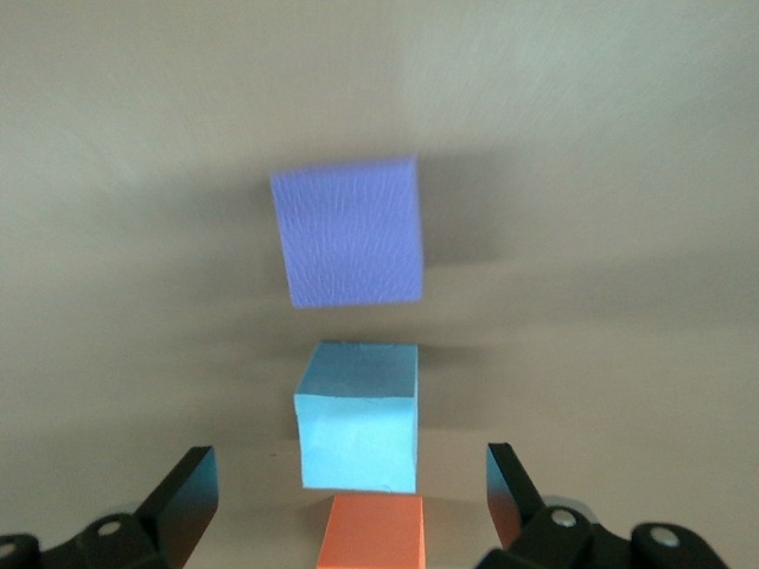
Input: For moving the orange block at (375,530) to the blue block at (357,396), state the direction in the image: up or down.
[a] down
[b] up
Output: b
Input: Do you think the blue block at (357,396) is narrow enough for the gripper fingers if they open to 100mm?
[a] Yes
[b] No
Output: a
